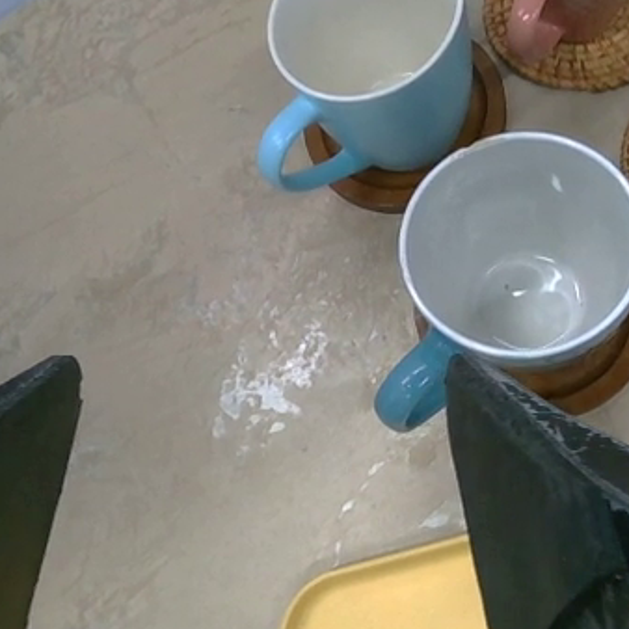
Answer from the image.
Is the blue cups at (525, 255) sitting left or right of the fingertips?
=> right
How far must I push the gripper forward so the fingertips line up with the blue cups at (525, 255)? (in inches) Digits only.
=> 5.5
